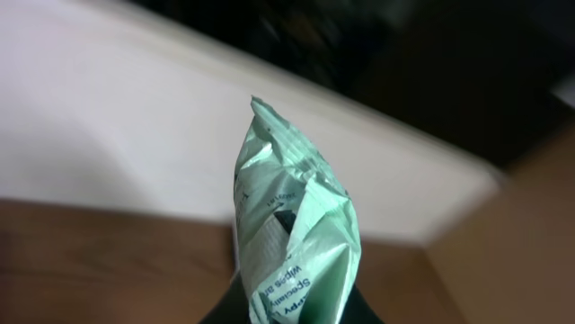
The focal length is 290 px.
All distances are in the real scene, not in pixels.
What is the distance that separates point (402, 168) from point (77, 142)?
694 mm

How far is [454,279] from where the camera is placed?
3.323 feet

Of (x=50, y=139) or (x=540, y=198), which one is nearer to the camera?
(x=50, y=139)

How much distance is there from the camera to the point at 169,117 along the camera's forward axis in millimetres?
474

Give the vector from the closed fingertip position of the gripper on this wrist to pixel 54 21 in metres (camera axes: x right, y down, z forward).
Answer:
(-0.282, -0.204, 0.252)

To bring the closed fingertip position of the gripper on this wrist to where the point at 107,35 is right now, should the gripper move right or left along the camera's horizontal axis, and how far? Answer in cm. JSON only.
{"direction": "left", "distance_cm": 23.4}

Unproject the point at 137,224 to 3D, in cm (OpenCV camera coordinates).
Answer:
(-31.1, 12.6, 59.3)

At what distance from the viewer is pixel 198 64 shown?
0.431 m

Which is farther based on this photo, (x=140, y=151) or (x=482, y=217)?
(x=482, y=217)

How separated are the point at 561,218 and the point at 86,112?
3.740 ft

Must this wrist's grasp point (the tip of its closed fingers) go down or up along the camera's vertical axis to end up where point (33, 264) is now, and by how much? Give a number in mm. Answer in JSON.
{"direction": "down", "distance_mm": 127}

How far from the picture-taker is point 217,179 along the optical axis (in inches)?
23.65

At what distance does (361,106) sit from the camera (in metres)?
0.616

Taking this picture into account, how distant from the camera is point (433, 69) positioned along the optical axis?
2.053 ft

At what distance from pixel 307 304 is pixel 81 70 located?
463 millimetres

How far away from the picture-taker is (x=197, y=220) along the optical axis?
675 mm

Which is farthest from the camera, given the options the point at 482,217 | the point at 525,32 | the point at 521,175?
the point at 482,217

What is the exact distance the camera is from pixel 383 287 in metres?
0.848

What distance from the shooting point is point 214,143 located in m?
0.534

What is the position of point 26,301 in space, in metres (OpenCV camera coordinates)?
(-0.384, 0.203, 0.422)

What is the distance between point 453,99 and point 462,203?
0.457 meters

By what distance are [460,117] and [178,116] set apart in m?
0.682

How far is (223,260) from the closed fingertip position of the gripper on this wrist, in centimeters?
59.0

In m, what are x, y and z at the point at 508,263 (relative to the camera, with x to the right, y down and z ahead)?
(0.670, 0.308, 0.886)

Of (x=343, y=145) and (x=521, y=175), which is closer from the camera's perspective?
(x=343, y=145)

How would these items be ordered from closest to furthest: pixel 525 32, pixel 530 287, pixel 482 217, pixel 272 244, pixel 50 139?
pixel 272 244 → pixel 50 139 → pixel 525 32 → pixel 530 287 → pixel 482 217

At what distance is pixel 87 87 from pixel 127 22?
0.360 feet
